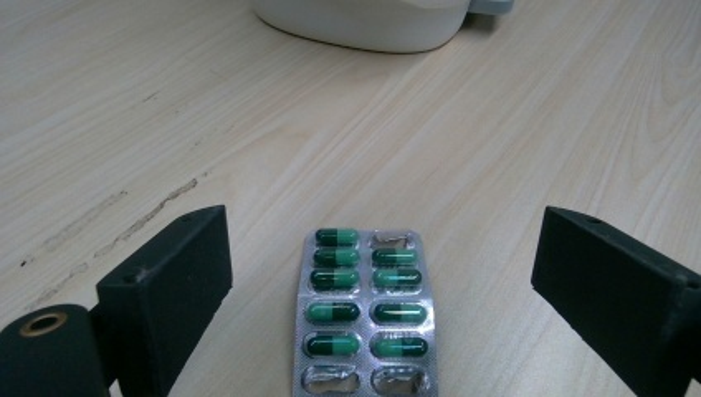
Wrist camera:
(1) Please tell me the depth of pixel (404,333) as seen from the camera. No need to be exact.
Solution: 15 cm
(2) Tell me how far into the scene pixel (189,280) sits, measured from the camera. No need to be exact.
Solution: 7 cm
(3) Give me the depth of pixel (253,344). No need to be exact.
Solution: 16 cm
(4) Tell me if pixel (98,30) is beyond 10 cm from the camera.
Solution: Yes
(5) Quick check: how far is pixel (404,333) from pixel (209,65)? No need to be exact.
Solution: 23 cm
